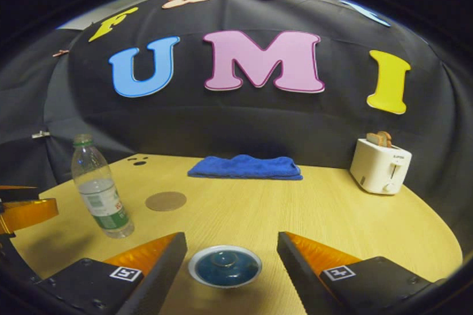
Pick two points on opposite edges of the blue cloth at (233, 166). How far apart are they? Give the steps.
Real size ≈ 34.0 cm
Edge pixels: (195, 165), (298, 168)
Size in pixels = √((298 - 195)² + (168 - 165)²) = 103 px
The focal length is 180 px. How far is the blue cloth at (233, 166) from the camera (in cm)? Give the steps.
Depth = focal length · real size / size in pixels = 180 · 34.0 / 103 = 59.4 cm
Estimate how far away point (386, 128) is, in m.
0.46
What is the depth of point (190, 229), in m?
0.33
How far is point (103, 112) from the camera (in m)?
0.70
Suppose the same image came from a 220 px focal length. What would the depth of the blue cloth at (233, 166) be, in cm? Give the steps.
Depth = focal length · real size / size in pixels = 220 · 34.0 / 103 = 72.6 cm
